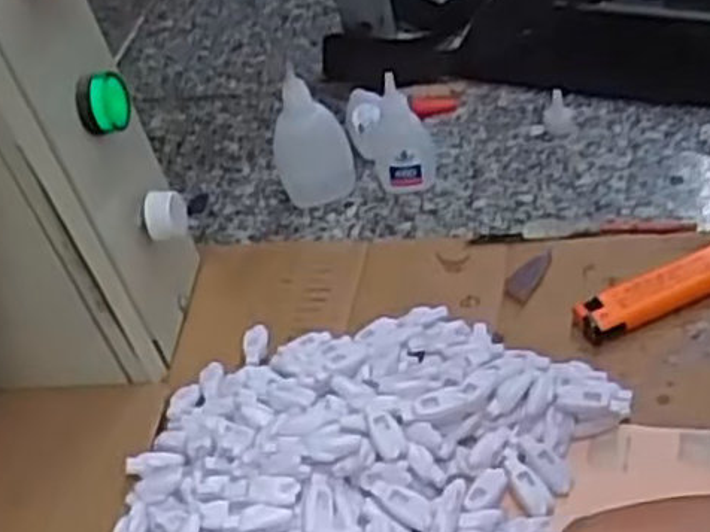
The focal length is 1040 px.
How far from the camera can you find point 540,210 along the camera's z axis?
58.1 cm

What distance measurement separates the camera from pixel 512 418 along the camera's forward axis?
1.508 ft

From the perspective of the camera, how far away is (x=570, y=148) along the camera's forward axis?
0.613 m

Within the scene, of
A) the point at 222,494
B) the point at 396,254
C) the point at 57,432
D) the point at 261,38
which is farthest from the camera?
the point at 261,38

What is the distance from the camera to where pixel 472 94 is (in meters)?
0.668

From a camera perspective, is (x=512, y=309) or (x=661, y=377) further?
(x=512, y=309)

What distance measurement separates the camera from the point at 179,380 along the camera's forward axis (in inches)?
20.84

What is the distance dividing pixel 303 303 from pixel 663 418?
20.1cm

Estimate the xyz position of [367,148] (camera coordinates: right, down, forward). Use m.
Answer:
(0.008, -0.073, 0.641)

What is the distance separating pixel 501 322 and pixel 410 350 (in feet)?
0.172

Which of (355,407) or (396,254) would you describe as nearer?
(355,407)

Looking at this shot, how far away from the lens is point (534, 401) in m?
0.460

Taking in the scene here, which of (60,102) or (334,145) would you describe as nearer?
(60,102)

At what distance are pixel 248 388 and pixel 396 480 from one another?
0.102 meters

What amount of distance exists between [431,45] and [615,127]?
15.5 cm

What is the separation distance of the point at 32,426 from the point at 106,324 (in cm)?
7.3

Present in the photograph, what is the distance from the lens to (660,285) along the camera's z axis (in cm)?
49.8

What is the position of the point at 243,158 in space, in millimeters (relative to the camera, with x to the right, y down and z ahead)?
(-72, -70, 678)

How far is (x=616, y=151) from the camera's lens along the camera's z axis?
602 mm

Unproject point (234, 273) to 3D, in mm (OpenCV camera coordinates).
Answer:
(-67, 4, 577)

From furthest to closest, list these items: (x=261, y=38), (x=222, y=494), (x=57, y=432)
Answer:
(x=261, y=38), (x=57, y=432), (x=222, y=494)

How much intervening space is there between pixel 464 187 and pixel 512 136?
51 mm

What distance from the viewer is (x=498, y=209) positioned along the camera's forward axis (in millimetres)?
591
